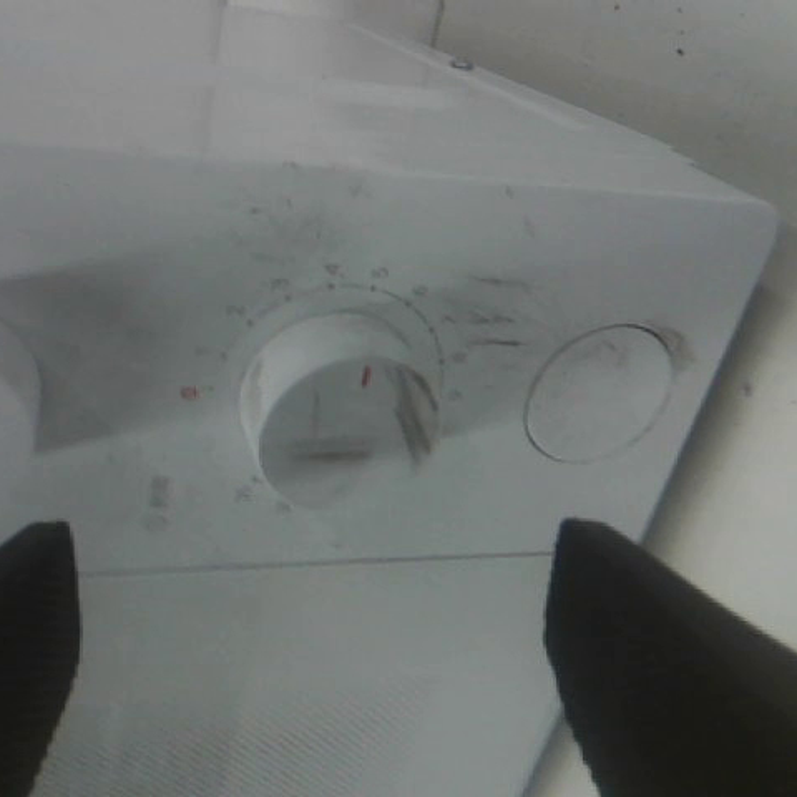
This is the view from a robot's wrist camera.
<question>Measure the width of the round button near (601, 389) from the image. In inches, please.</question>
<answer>Something like 1.4in.</answer>
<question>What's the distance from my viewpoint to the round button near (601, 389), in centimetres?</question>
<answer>Depth: 18.5cm.</answer>
